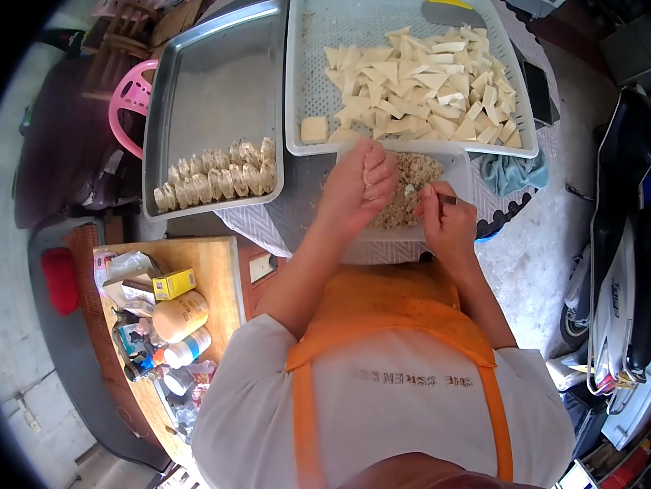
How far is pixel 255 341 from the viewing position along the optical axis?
0.29 meters

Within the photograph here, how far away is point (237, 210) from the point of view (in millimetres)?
452

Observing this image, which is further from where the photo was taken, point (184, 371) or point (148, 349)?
point (184, 371)

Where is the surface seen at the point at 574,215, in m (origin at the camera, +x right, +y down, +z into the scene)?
(1.383, -0.192, 0.864)

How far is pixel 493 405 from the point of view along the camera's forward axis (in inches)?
5.78

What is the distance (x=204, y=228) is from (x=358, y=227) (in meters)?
1.15

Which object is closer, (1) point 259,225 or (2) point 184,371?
(1) point 259,225

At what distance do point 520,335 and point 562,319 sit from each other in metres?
0.31

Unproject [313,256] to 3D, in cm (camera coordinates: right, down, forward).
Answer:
(-1.5, 1.5, 31.4)

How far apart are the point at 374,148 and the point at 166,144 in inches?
18.83

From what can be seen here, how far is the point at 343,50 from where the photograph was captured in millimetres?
354

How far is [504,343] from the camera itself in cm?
30.2

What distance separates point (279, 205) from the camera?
1.467 ft

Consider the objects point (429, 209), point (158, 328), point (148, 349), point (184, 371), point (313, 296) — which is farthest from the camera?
point (184, 371)

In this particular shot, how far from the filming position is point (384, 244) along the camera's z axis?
1.413 ft

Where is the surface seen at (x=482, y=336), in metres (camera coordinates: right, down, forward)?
(0.176, 0.104, 0.228)

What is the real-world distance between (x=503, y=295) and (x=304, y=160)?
1.19m

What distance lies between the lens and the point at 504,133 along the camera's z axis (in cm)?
34.9

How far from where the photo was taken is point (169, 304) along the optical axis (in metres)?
0.52

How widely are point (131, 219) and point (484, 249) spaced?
6.362ft

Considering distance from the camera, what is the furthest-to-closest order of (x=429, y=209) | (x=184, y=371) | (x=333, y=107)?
(x=184, y=371), (x=333, y=107), (x=429, y=209)

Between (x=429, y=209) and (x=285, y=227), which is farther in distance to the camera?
(x=285, y=227)

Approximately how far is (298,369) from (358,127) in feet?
1.25
